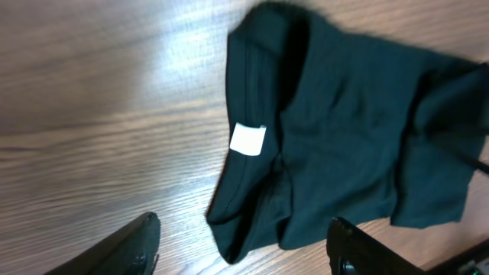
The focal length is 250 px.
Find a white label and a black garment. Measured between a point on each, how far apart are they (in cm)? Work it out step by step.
White label: at (247, 138), depth ≈ 23.3 cm
Black garment: at (354, 95), depth ≈ 26.5 cm
Offset in the image plane ≈ 12.3 cm
Depth offset = 26.5 - 23.3 = 3.2 cm
Straight-line distance = √(offset in the image plane² + depth offset²) = √(12.3² + 3.2²) = 12.7 cm
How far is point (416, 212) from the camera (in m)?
0.323
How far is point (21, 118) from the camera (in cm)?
16.9
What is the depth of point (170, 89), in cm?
19.9
